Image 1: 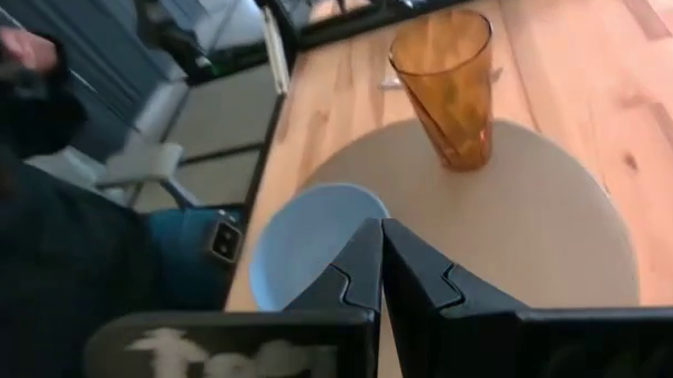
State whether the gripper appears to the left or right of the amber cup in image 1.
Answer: left
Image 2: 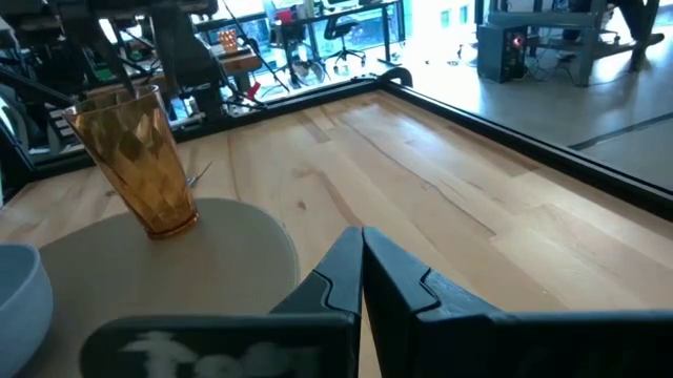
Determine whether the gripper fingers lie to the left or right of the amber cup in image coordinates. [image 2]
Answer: right
